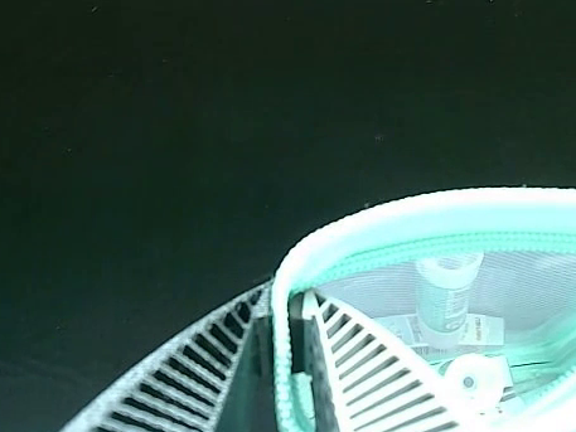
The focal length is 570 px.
is the spot at 15,422 further away than 0.12 metres from cam
=> Yep
Find the depth of the spot at 506,19. Answer in metres.
=> 0.298
distance from camera to the spot at 340,87? Answer in metres.
=> 0.299
Guess how far the spot at 540,163 is from the lens. Answer in metres.
=> 0.288
I want to know how far the spot at 506,19 is from the spot at 531,97. Answer in metres.
=> 0.044
